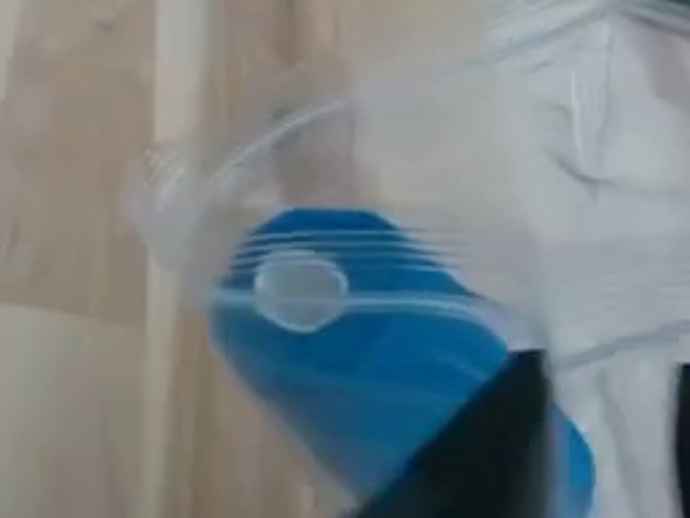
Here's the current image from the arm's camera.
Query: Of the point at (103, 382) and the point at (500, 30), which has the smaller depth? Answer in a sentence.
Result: Depth-wise, of the point at (103, 382) and the point at (500, 30), the nearer is the point at (103, 382).
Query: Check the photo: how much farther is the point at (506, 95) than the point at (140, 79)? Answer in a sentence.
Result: The point at (506, 95) is more remote from the camera than the point at (140, 79) by 11.4 cm.
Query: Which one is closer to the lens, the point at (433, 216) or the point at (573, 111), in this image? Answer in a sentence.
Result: Of the point at (433, 216) and the point at (573, 111), the camera is closer to the point at (433, 216).
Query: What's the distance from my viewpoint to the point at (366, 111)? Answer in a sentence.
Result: Along the camera's viewing axis, the point at (366, 111) is 37.3 cm out.
